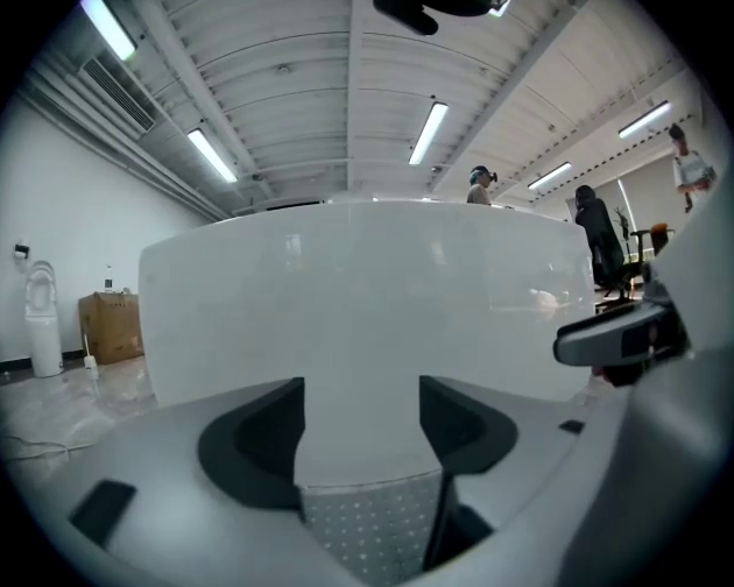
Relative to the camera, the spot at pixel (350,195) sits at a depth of 131.2 inches.
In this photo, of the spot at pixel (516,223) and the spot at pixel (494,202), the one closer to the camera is the spot at pixel (516,223).
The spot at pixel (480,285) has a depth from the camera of 12.5 inches.
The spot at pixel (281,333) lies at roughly 11.2 inches from the camera.
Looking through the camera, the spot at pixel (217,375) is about 10.7 inches away.
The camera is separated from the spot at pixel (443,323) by 12.2 inches.
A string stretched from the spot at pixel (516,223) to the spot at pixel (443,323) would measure 11.9 inches.
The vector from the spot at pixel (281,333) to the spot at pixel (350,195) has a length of 145.9 inches.
